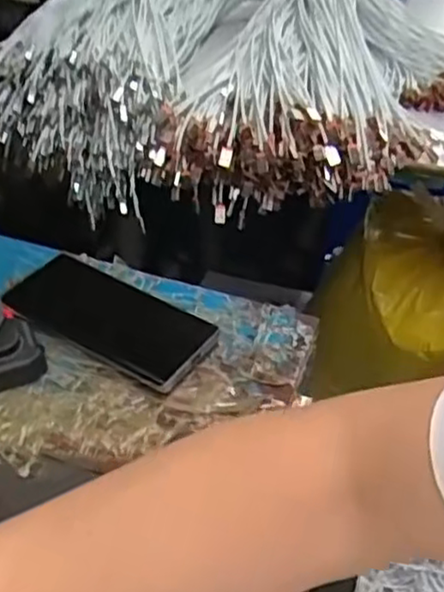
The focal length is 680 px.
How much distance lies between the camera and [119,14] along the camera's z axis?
0.859 metres

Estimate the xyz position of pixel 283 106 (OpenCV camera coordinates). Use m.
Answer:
(0.065, -0.200, 0.726)

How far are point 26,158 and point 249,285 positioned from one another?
84.9 cm

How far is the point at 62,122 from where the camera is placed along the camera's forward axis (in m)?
0.798

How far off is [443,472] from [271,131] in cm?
52.4

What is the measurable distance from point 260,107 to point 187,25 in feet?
0.877

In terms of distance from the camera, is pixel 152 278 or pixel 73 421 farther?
pixel 152 278

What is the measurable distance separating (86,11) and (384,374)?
25.79 inches

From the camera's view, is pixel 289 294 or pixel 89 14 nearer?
pixel 89 14

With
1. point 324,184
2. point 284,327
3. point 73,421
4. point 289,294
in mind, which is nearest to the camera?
point 73,421

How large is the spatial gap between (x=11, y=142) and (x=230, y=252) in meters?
0.984

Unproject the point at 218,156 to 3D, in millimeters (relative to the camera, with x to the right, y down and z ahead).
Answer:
(-3, -152, 751)

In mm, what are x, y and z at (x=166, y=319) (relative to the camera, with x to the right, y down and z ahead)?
(-41, 18, 518)

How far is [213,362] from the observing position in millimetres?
503

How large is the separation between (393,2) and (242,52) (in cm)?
42.4

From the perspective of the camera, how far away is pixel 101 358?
50.2 centimetres

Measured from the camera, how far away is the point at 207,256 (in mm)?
1788

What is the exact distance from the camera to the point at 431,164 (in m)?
0.776

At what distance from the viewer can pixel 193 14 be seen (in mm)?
950

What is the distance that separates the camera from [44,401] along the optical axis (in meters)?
0.478

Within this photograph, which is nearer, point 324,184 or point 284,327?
point 284,327

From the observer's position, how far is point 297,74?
0.748 m

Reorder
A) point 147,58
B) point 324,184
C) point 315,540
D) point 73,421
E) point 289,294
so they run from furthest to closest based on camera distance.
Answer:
point 289,294, point 147,58, point 324,184, point 73,421, point 315,540
